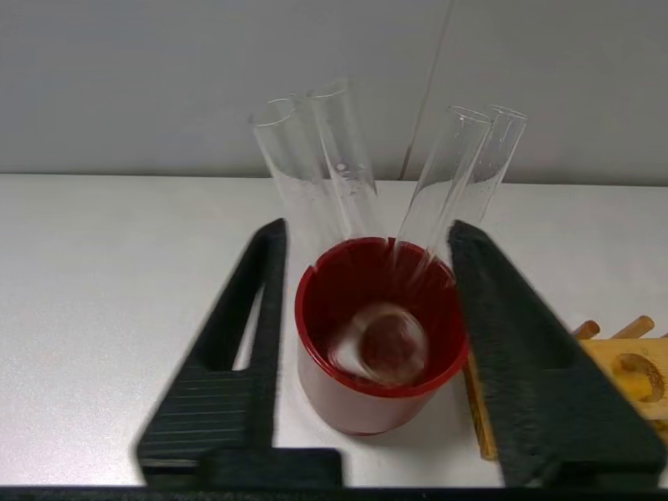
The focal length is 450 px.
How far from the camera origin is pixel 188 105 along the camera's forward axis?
1.040 feet

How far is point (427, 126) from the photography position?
34.5 cm

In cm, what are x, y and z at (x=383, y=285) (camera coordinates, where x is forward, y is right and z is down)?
(23.8, 2.6, 1.8)

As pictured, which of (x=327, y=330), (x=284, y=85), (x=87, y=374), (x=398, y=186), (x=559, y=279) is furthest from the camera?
(x=398, y=186)

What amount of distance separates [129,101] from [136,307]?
143 millimetres

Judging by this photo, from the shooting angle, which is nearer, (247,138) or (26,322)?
(26,322)

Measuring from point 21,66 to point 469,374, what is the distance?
0.34 m

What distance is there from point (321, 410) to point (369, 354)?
0.135ft

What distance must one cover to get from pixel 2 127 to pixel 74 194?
0.214 ft

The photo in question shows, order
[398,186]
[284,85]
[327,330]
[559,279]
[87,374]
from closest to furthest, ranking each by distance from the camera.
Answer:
[327,330] → [87,374] → [284,85] → [559,279] → [398,186]

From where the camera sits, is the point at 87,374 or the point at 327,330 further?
the point at 87,374

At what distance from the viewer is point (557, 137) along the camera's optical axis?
0.36 meters

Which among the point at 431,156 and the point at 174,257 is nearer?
the point at 174,257

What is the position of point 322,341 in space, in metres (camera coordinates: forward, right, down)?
(0.240, -0.006, 0.048)

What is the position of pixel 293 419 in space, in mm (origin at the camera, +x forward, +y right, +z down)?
(259, -23, 98)

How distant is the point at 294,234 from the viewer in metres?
0.34

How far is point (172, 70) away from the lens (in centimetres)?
29.5

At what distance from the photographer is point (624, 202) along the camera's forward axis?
0.39 meters

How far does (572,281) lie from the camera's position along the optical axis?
33.1 centimetres

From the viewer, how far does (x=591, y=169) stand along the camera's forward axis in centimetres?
38.9

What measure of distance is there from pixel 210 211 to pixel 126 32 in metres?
0.13

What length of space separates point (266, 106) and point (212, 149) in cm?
6.0

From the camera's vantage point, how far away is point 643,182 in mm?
404
